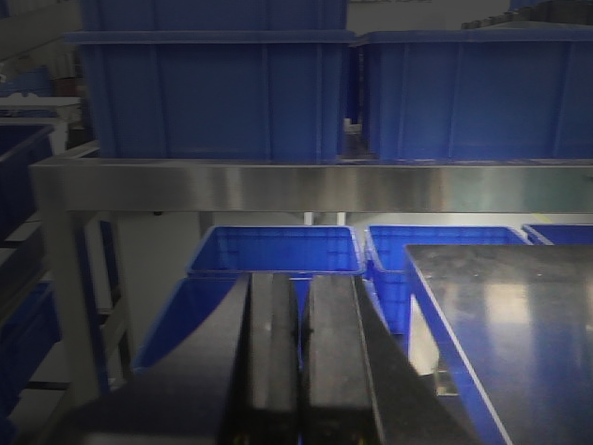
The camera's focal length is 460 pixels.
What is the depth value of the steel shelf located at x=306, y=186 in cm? 56.4 centimetres.
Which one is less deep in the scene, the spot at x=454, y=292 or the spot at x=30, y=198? The spot at x=454, y=292.
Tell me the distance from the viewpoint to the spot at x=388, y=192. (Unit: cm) 56.8 centimetres.
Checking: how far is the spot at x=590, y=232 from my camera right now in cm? 124.4 centimetres.
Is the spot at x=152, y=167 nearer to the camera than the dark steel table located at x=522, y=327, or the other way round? The dark steel table located at x=522, y=327.
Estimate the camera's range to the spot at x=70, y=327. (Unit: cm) 61.5 centimetres.
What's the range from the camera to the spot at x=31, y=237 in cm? 94.7 centimetres.
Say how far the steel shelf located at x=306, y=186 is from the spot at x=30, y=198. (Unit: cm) 78.0 centimetres.
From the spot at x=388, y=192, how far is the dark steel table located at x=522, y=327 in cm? 20.7 centimetres.
